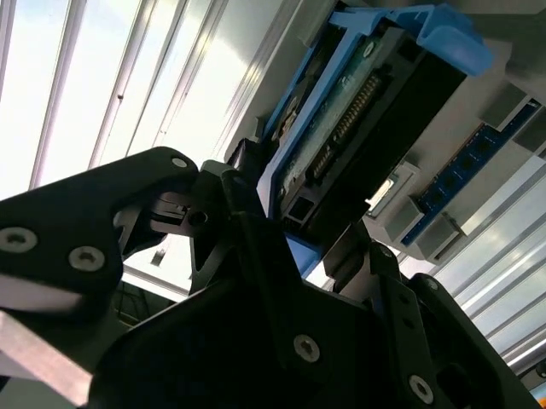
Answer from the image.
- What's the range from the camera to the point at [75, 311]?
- approx. 60 millimeters
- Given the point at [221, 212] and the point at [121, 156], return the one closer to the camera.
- the point at [221, 212]
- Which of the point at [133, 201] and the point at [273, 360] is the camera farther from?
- the point at [133, 201]
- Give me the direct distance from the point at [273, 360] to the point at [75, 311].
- approx. 37 millimeters
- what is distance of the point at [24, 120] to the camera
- approx. 258 millimeters
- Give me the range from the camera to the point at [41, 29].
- approx. 226 millimeters
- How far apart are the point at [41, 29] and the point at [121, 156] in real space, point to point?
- approx. 99 millimeters
